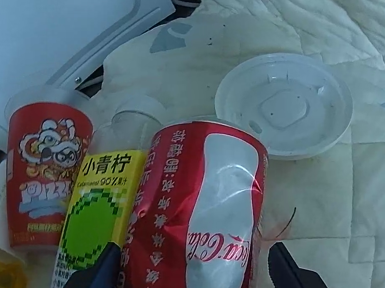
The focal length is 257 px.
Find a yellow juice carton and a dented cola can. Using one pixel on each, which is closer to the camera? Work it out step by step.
Yellow juice carton: at (96, 210), depth ≈ 13.8 cm
Dented cola can: at (207, 231), depth ≈ 9.6 cm
Comparison: 9.6 < 13.8
Closer: dented cola can
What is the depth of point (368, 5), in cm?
9.8
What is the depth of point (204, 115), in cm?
19.6
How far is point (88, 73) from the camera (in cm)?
27.5
